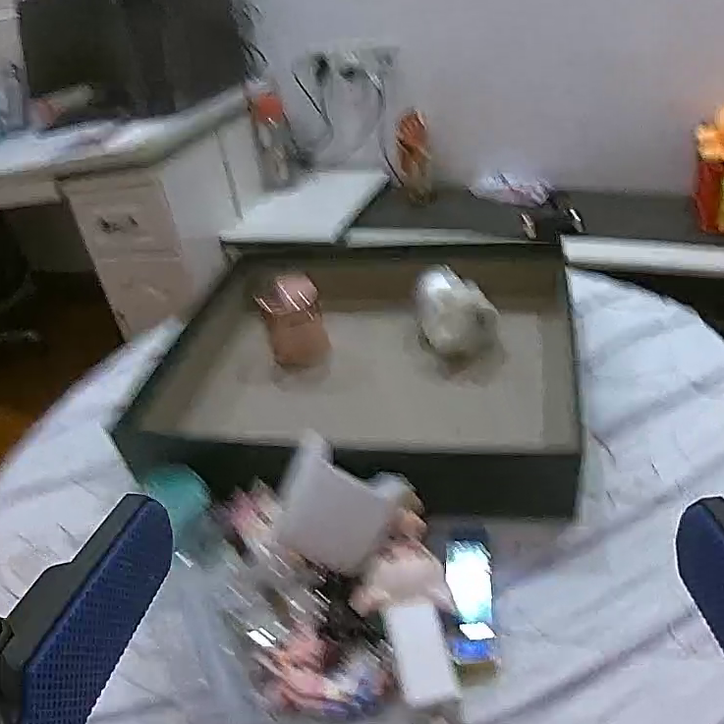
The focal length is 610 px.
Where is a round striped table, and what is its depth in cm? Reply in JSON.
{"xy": [678, 671], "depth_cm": 22.7}
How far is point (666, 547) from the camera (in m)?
0.287
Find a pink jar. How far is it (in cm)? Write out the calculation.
Position in the image: (292, 324)
Endpoints: (280, 274), (309, 368)
Size in the image = sqrt((309 - 280)^2 + (368 - 274)^2) = 98 px
Physical size: about 7.5 cm
Depth = focal length * physical size / size in the image = 610 * 7.5 / 98 = 46.7 cm
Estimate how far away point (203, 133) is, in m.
1.275
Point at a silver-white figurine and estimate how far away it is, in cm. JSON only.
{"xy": [454, 314], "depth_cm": 42.2}
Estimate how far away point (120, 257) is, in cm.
129.1
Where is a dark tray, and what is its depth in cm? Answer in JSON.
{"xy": [354, 457], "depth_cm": 30.9}
